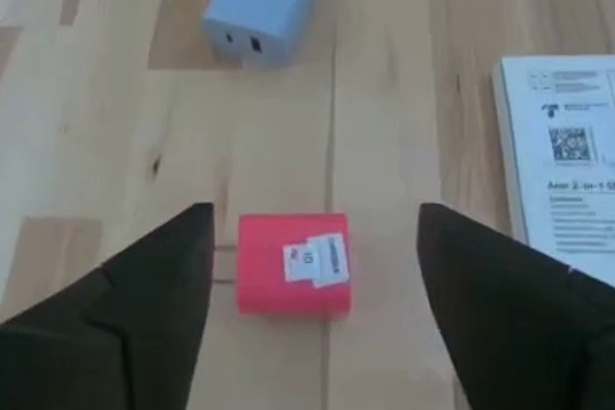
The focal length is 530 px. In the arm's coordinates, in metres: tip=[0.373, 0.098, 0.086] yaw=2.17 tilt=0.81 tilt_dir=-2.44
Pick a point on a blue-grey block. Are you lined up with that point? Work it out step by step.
Blue-grey block: at (257, 13)
Where the gripper would land if it went straight down: (323, 276)
Gap right in the image: about -0.023 m
Gap up in the image: about 0.111 m
Image right, in the arm's axes = (cos(yaw), sin(yaw)) = (cos(2.17), sin(2.17)) = (-0.564, 0.826)
Image up, in the arm's axes = (-sin(yaw), cos(yaw)) = (-0.826, -0.564)
Move = gap right * image right + gap up * image up = -0.023 * (-0.564, 0.826) + 0.111 * (-0.826, -0.564) = (-0.079, -0.082) m
Goal = tip + move = (0.373, 0.098) + (-0.079, -0.082) = (0.294, 0.016) m
Length of the move = sqrt((-0.079)^2 + (-0.082)^2) = 0.114 m
Lined up (within 0.02 m)? 0.114 >= 0.02, so no
